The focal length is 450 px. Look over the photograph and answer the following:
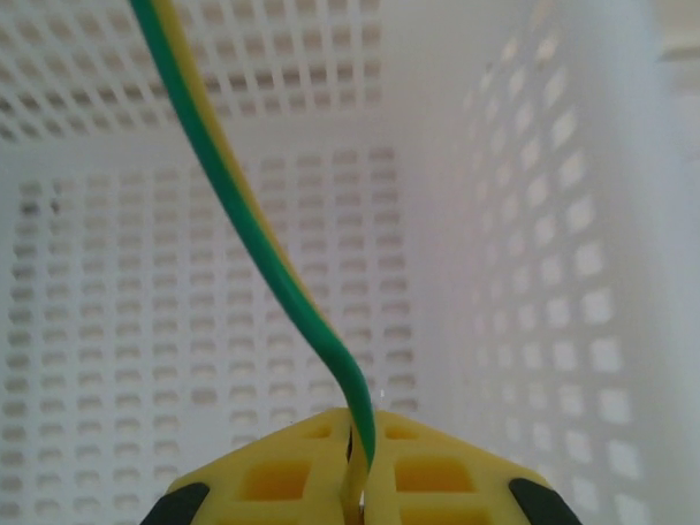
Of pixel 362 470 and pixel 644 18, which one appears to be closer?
pixel 362 470

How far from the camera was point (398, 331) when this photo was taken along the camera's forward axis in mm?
178

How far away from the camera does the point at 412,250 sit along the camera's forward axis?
182mm

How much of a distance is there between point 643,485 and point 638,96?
17.3 centimetres

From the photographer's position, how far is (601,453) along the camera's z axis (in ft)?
0.34

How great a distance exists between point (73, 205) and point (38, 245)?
0.02 metres

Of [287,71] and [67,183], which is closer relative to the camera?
[287,71]

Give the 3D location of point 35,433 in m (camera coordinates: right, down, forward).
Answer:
(-0.126, 0.069, 0.180)

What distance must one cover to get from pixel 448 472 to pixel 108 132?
0.20m

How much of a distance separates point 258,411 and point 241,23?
140 millimetres

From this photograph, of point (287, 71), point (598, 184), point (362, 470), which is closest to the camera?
point (362, 470)

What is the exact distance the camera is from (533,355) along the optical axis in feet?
0.42

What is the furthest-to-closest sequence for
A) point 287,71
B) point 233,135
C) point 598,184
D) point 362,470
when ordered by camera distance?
point 233,135, point 287,71, point 598,184, point 362,470

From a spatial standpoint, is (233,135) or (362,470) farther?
(233,135)

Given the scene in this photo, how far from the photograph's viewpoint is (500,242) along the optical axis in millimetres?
143

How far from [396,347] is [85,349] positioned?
127mm

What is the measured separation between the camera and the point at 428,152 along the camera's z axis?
186mm

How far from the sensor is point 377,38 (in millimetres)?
156

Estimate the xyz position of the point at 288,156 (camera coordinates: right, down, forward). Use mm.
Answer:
(-26, -45, 192)

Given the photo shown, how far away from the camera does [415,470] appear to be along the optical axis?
0.07 m

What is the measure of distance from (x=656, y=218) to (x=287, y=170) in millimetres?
156

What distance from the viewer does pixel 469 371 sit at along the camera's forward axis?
16.6cm

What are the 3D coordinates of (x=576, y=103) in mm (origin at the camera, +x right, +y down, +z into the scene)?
(50, -35, 99)
